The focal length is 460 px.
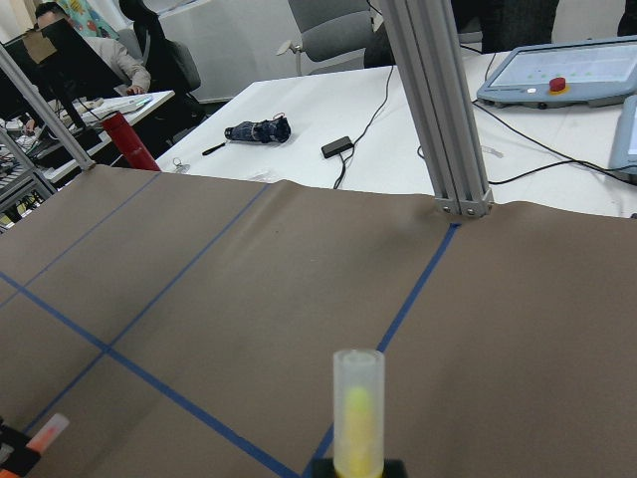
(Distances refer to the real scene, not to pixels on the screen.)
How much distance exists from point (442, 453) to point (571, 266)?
23.8 centimetres

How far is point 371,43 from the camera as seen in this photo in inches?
58.43

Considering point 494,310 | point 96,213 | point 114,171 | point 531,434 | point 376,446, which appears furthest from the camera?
point 114,171

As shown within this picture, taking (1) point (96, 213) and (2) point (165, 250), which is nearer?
(2) point (165, 250)

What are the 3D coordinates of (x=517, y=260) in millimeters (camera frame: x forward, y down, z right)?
(512, 26, 221)

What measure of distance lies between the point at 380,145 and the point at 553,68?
38.4 centimetres

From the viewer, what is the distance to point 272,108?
4.877 ft

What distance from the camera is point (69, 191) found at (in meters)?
1.303

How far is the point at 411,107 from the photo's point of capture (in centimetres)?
52.5

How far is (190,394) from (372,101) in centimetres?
92.8

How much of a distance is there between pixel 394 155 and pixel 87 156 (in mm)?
926

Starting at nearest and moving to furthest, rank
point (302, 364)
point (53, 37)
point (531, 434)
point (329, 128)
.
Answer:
point (531, 434) < point (302, 364) < point (329, 128) < point (53, 37)

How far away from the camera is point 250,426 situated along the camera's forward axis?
1.584 feet

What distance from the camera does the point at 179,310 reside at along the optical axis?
68.5 centimetres

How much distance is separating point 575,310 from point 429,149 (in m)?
0.238

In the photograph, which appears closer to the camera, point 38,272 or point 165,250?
point 165,250

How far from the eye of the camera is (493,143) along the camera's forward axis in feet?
2.878

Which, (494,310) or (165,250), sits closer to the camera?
(494,310)

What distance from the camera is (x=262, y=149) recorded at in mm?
1268

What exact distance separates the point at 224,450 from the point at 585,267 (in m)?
0.417

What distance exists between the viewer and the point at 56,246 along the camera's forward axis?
104.4 centimetres

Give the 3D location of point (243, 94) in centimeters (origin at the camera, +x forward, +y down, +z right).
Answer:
(171.5, -53.5, -28.1)

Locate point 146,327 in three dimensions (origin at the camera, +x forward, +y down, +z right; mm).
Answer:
(685, 134, -256)
